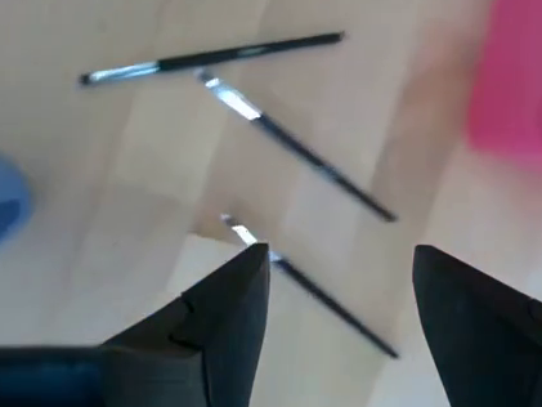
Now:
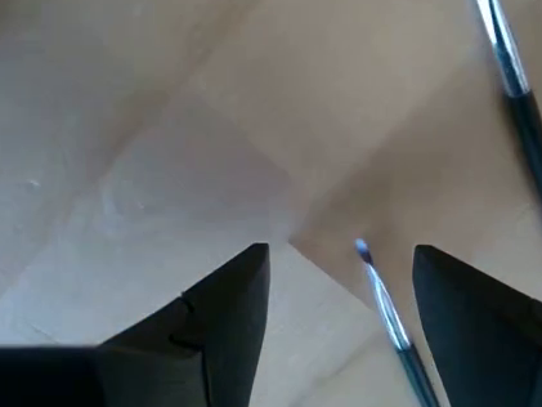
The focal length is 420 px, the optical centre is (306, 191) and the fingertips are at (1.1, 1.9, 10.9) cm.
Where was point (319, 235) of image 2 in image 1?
[202, 221]
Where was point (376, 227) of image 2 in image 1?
[231, 204]
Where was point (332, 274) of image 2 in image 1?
[217, 239]
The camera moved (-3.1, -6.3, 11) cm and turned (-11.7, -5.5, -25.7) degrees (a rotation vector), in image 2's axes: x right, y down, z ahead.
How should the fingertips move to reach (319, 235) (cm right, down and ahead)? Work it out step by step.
Same point in image 1: (202, 221)
Lens distortion: small
Corrected for the turn = (202, 221) rotated by (11.7, 5.5, 25.7) degrees = (258, 99)
Parallax in y = 99 − 235 = -136 px
Pixels from centre = 99 − 191 = -92 px
Depth = (focal length × move down − pixels from centre × move ahead) / parallax = (420 × (-6.3) − (-92) × 11) / (-136) = (-2646 − (-1012)) / (-136) = -1634 / (-136) = 12.0 cm
Right of the camera = (x − centre x) × depth / focal length = (319 − 306) × 12.0 / 420 = 0.4 cm
Down from the camera = (y − centre y) × depth / focal length = (235 − 191) × 12.0 / 420 = 1.3 cm
Offset = (right, down, depth) − fingertips = (0.4, 1.3, 12.0) − (1.1, 1.9, 10.9) = (-0.7, -0.6, 1.1) cm
Between the fingers? maybe
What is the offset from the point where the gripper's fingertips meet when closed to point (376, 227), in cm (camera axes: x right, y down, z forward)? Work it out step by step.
Same point in image 1: (231, 204)
Lens distortion: small
Corrected for the turn = (231, 204) rotated by (11.7, 5.5, 25.7) degrees = (291, 95)
Parallax in y = 95 − 227 = -132 px
Pixels from centre = 95 − 191 = -96 px
Depth = (focal length × move down − pixels from centre × move ahead) / parallax = (420 × (-6.3) − (-96) × 11) / (-132) = (-2646 − (-1056)) / (-132) = -1590 / (-132) = 12.0 cm
Right of the camera = (x − centre x) × depth / focal length = (376 − 306) × 12.0 / 420 = 2.0 cm
Down from the camera = (y − centre y) × depth / focal length = (227 − 191) × 12.0 / 420 = 1.0 cm
Offset = (right, down, depth) − fingertips = (2.0, 1.0, 12.0) − (1.1, 1.9, 10.9) = (0.9, -0.9, 1.1) cm
Between the fingers? maybe
